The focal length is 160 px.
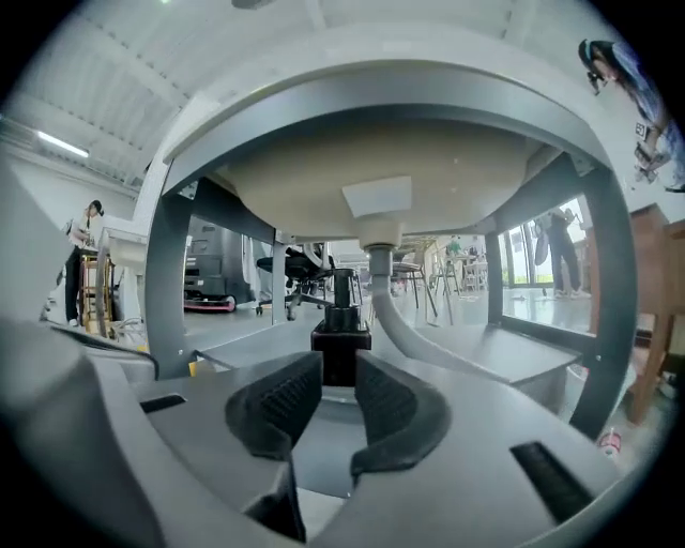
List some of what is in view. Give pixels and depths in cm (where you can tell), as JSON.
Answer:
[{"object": "grey shelf", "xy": [523, 360]}, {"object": "dark square-based bottle", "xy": [340, 341]}, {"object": "drain pipe", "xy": [397, 317], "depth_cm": 23.1}]

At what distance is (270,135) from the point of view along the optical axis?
0.372ft

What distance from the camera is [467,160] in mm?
132

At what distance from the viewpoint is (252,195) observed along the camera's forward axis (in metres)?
0.212

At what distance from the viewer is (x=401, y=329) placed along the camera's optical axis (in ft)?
0.719

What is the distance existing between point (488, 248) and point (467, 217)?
242mm

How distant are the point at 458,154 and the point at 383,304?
223 mm

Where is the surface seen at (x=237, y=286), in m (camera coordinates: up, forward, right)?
(-0.135, 1.326, -0.940)

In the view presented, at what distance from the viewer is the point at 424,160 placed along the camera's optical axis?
0.469 ft

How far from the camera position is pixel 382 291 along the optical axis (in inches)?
10.00

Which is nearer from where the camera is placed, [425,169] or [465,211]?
[425,169]

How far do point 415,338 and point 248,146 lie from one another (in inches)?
11.82

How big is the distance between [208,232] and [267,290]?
892 mm

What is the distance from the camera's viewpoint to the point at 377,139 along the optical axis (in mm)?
132

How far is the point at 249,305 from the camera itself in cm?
159.6

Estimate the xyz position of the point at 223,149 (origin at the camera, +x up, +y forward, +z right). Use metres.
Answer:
(0.126, 0.121, -0.121)

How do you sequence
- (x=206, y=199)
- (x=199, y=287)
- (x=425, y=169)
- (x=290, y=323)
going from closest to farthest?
(x=425, y=169)
(x=206, y=199)
(x=290, y=323)
(x=199, y=287)

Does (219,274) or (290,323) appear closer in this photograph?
(290,323)
